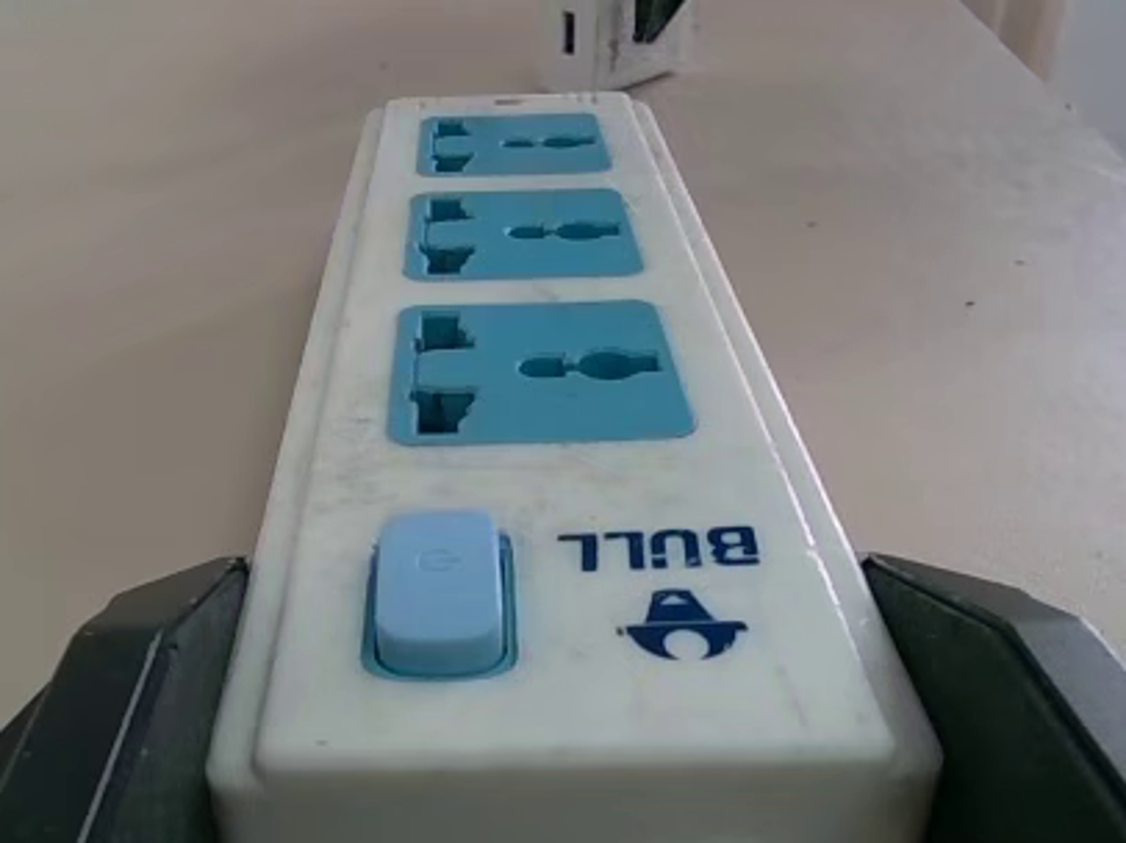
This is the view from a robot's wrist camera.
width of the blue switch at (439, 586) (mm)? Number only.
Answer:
12
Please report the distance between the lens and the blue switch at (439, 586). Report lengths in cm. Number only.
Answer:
9.2
